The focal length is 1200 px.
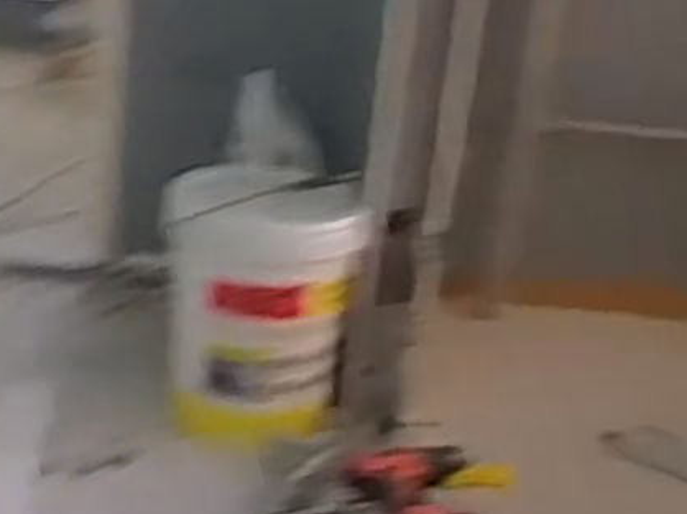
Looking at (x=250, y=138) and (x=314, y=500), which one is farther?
(x=250, y=138)

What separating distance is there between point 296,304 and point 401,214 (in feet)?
0.709

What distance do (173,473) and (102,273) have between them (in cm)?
71.9

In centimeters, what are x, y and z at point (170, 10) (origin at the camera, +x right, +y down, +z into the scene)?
(-30.2, -42.7, 209.2)

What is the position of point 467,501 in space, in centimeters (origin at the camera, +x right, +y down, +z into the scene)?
(17.8, 35.2, 172.4)

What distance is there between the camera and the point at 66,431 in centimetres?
176.9

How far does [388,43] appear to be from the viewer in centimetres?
175.0

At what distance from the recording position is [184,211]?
5.841ft

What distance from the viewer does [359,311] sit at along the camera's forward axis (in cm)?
181.1

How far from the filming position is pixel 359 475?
1667 mm

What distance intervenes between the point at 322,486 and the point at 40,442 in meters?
0.432

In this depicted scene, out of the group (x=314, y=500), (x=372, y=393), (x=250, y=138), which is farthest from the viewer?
(x=250, y=138)

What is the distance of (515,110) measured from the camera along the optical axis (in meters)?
2.067

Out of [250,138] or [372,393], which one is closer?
[372,393]

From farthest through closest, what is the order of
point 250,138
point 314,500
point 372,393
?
point 250,138 > point 372,393 > point 314,500

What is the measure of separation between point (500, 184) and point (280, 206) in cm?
52.9

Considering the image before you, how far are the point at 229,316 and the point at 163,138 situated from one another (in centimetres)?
52.5

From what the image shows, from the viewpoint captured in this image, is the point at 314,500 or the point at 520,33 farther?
the point at 520,33

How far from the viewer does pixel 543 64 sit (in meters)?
2.043

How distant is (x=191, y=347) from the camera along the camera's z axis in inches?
71.55

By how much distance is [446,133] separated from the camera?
5.809 feet

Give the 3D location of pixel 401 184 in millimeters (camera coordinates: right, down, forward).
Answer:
(85, -106, 1810)

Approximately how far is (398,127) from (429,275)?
244 mm
